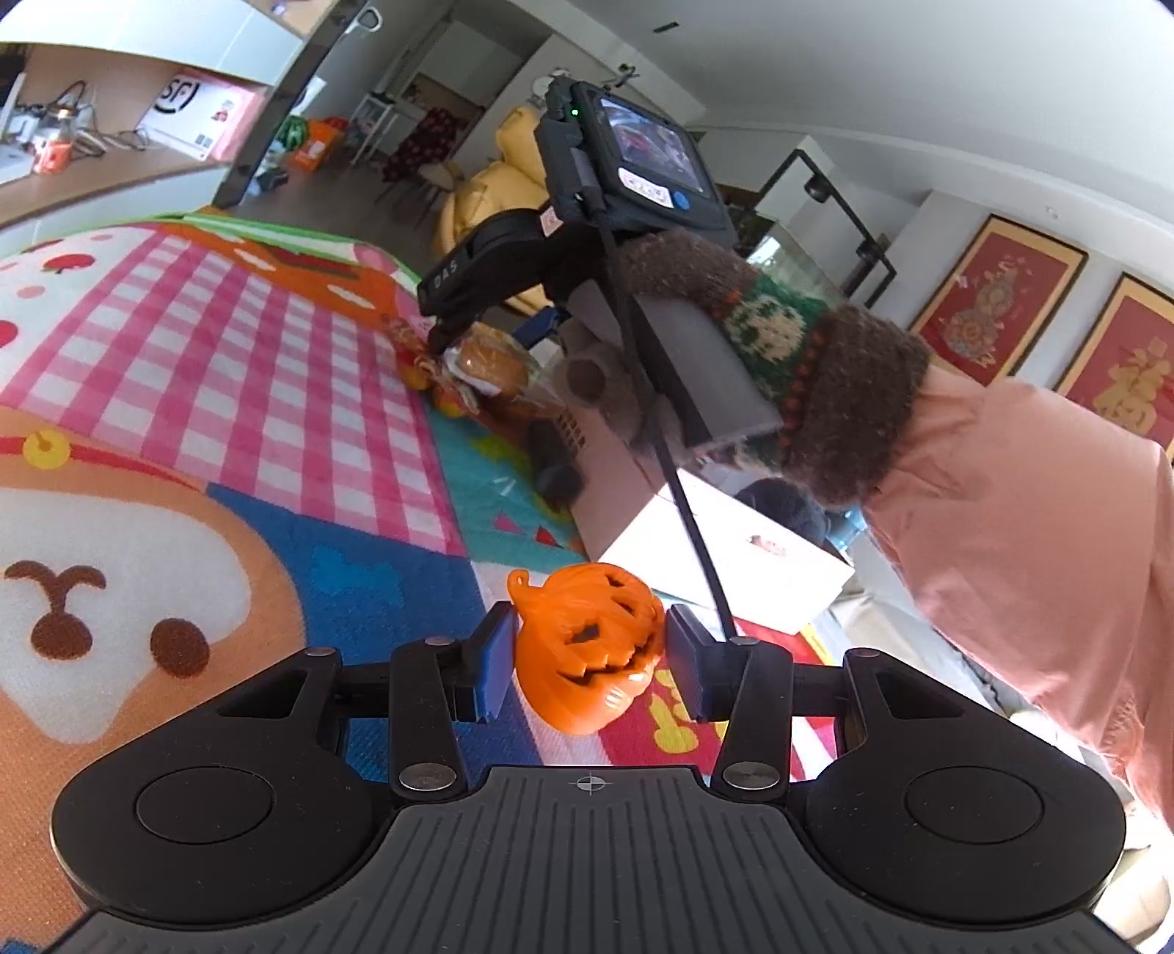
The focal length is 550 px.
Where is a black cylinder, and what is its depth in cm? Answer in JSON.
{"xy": [555, 459], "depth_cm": 30.4}
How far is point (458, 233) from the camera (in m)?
1.61
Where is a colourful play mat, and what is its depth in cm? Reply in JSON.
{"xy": [221, 382], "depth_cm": 18.1}
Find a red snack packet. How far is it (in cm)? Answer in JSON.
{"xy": [415, 368], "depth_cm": 30.2}
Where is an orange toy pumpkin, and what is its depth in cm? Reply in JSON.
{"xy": [588, 654], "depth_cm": 13.1}
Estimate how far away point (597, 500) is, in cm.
29.0
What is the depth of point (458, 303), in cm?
27.3
